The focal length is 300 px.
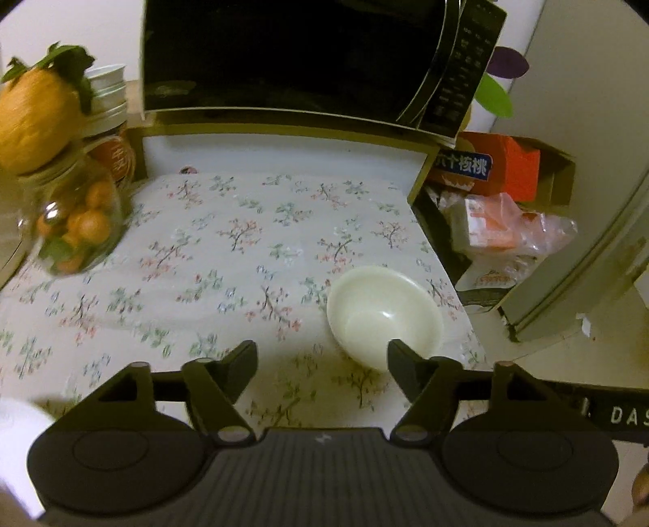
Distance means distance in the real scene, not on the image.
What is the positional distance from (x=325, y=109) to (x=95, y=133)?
0.292 meters

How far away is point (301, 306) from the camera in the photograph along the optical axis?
30.7 centimetres

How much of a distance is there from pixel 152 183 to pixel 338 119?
298mm

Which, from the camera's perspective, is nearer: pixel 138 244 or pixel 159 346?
pixel 159 346

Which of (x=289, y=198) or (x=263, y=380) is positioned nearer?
(x=263, y=380)

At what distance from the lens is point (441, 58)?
0.287 m

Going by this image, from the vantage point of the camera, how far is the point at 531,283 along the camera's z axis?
68.0 centimetres

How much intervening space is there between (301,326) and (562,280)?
0.689 m

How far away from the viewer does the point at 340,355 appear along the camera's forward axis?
11.07 inches

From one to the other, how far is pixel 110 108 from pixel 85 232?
0.152 metres

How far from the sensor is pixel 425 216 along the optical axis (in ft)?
2.320

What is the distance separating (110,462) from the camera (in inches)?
1.61

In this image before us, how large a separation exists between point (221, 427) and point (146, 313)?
244 millimetres

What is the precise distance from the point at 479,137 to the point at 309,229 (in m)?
0.442

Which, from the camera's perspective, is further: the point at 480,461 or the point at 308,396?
the point at 308,396

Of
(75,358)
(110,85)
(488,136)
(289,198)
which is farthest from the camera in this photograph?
(488,136)

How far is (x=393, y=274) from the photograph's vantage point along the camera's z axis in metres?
0.307

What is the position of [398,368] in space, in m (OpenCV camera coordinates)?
(0.033, 0.041, 0.125)

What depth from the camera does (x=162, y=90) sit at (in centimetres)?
26.7

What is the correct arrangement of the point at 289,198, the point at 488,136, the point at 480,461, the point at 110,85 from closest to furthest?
the point at 480,461 → the point at 110,85 → the point at 289,198 → the point at 488,136

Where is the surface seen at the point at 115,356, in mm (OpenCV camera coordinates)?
(-189, 73, 222)

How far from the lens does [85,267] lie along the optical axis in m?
0.262

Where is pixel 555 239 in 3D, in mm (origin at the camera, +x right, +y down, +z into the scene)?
(438, -69, 438)
